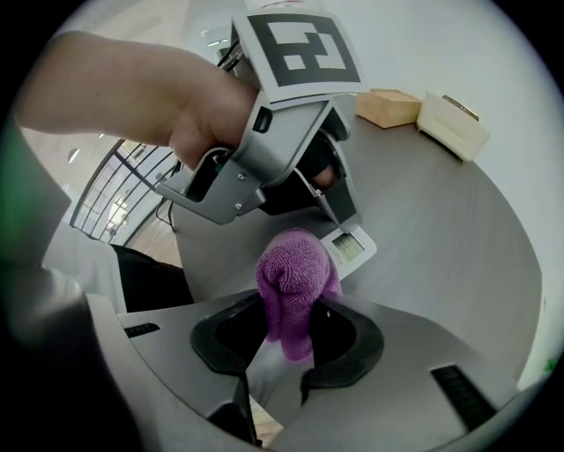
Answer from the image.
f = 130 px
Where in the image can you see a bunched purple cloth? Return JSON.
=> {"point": [293, 287]}
